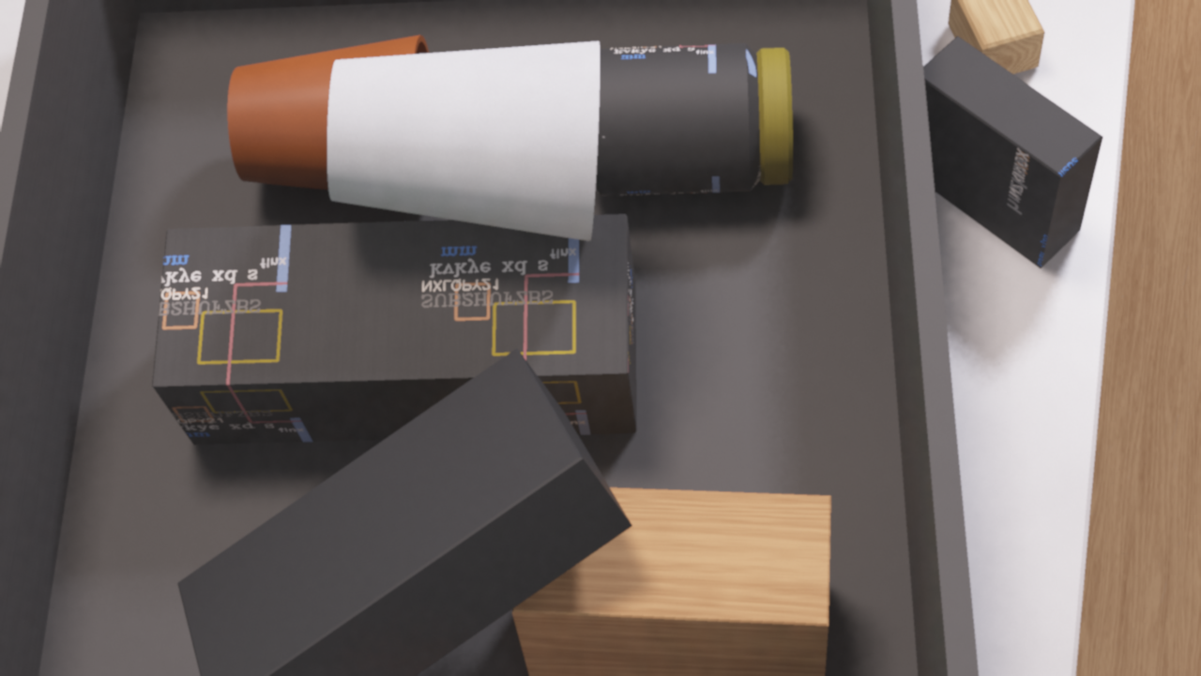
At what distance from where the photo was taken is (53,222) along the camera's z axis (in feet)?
3.036

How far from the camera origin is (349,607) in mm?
754

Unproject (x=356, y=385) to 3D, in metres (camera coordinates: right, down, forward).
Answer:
(-0.104, 0.020, 0.875)

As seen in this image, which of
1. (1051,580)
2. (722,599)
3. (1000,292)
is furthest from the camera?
(1000,292)

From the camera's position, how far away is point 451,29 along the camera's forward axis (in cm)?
105.2

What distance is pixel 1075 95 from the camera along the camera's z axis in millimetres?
1008

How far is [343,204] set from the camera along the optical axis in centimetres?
100.2

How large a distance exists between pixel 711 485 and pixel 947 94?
0.205 meters

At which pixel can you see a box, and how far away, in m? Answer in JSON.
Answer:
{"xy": [409, 542], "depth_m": 0.764}

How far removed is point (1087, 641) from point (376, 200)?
111.6 cm

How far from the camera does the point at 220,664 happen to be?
769 mm

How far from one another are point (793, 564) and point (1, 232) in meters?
0.360

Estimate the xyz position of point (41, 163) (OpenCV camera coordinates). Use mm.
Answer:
(-249, -77, 911)

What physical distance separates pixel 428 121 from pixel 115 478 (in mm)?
237

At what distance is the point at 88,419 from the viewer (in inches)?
37.44

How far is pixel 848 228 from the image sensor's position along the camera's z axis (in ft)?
3.199

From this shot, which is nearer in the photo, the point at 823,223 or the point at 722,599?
the point at 722,599

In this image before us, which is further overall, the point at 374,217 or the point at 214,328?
the point at 374,217
